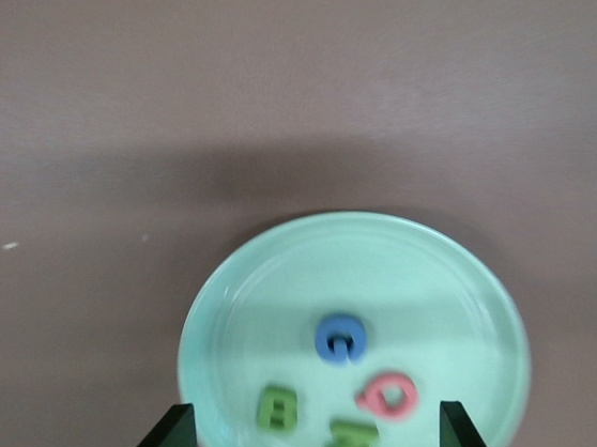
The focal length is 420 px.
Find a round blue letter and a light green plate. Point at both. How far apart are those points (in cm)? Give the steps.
Round blue letter: pixel (341, 339), depth ≈ 25.0 cm
Light green plate: pixel (449, 290), depth ≈ 24.1 cm
Offset in the image plane ≈ 7.0 cm
Depth offset = 25.0 - 24.1 = 0.9 cm
Total distance = sqrt(offset in the image plane^2 + depth offset^2) = sqrt(7.0^2 + 0.9^2) = 7.1 cm
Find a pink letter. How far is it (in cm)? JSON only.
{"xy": [387, 396], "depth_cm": 26.3}
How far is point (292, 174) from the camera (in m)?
0.23
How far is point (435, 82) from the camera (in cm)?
21.7
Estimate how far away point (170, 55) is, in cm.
21.6
